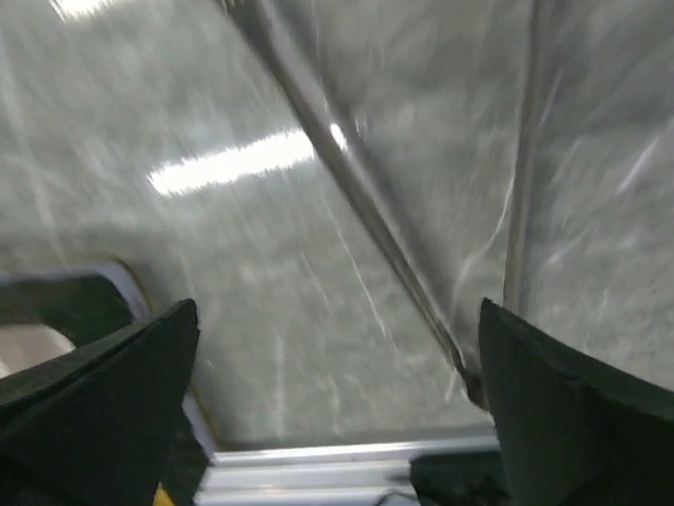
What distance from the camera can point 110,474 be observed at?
3.85 inches

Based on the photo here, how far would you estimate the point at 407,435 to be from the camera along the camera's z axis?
0.31 meters

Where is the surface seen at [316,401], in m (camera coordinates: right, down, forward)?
(-0.013, 0.091, 0.307)

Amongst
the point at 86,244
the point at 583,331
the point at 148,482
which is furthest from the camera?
the point at 86,244

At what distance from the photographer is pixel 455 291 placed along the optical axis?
0.24 m

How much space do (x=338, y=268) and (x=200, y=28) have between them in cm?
12.2

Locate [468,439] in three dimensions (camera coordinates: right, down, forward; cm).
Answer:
(8.0, 11.4, 30.1)

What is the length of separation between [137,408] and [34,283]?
7.74 inches

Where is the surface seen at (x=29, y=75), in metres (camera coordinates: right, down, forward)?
(-0.136, -0.079, 0.223)

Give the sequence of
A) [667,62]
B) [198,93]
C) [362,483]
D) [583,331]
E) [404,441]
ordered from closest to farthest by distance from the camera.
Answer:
[667,62] → [198,93] → [583,331] → [404,441] → [362,483]

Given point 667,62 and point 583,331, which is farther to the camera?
point 583,331

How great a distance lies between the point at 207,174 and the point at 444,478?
23.6 centimetres

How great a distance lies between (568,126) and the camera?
0.627ft

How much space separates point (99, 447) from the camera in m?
0.09

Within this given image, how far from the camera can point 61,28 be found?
8.21 inches

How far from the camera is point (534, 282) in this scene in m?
0.23

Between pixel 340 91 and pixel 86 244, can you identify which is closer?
pixel 340 91

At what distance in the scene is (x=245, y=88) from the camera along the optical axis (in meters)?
0.21

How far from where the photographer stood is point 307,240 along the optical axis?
9.57 inches

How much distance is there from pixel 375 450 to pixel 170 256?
18.0 cm

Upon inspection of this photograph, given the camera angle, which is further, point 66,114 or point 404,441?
point 404,441

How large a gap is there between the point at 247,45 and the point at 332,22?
36 millimetres

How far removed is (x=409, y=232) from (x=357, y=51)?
0.272ft
